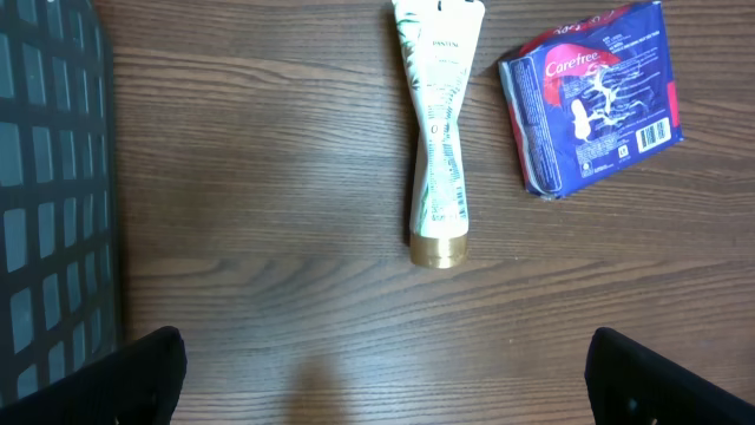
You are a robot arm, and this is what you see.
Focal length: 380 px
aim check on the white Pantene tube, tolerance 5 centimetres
no
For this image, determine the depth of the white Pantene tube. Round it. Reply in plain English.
About 28 centimetres from the camera.
